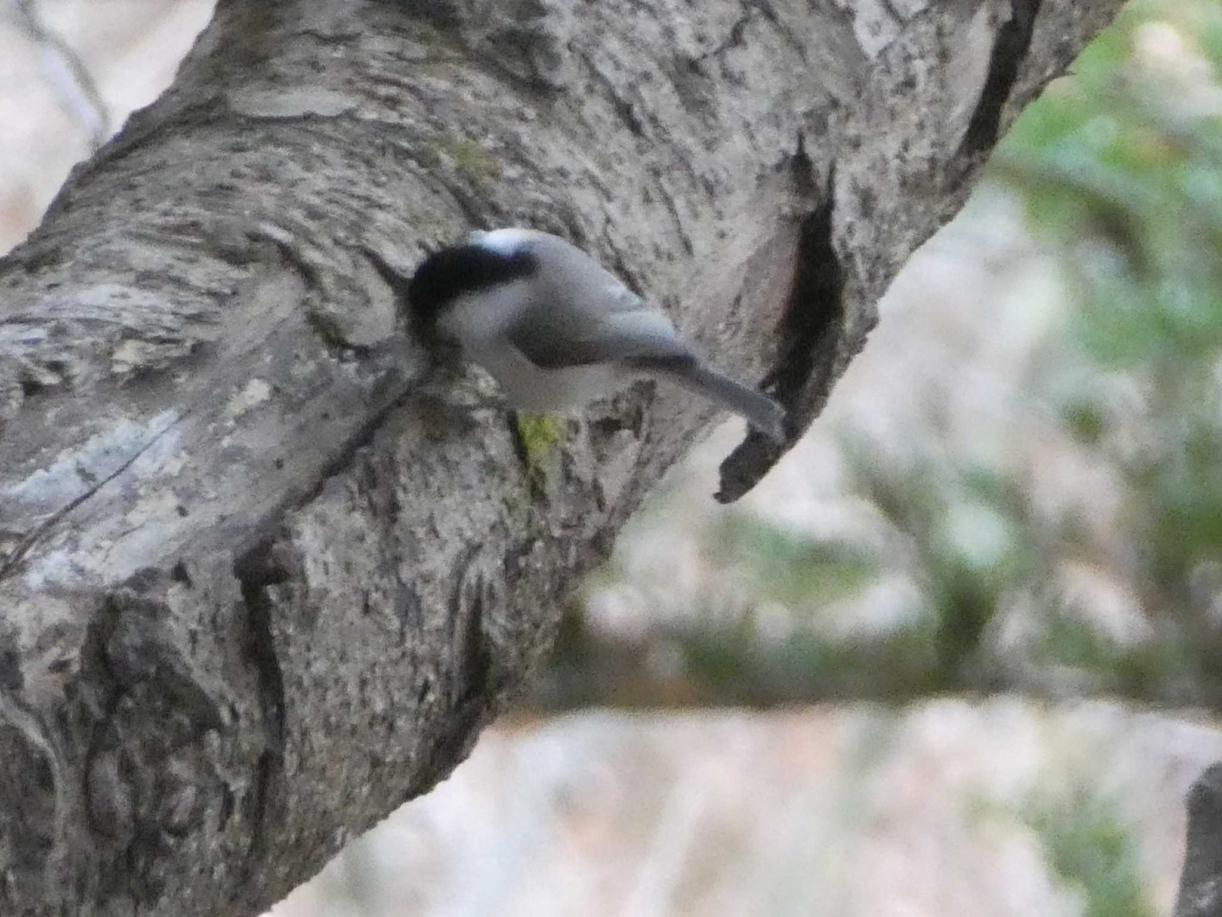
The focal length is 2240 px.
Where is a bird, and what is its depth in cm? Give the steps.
Position in the image: (561, 325)
Endpoints: (414, 274), (784, 414)
Size in pixels = sqrt((784 - 414)^2 + (414 - 274)^2) = 396 px
Physical size: about 10.8 cm
Depth = focal length * physical size / size in pixels = 2240 * 10.8 / 396 = 61.1 cm
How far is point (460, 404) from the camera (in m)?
0.587
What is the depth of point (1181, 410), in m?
0.908
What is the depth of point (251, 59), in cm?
67.6
